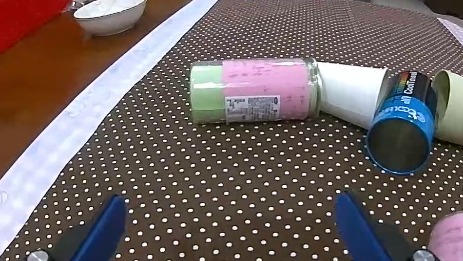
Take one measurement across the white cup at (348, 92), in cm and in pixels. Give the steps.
True span ≈ 6.0 cm
Opposite edges: (345, 121), (352, 65)
Span in the image = sqrt((352 - 345)^2 + (121 - 65)^2) = 56 px
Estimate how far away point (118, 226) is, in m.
0.103
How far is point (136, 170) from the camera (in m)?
0.281
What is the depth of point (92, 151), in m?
0.303
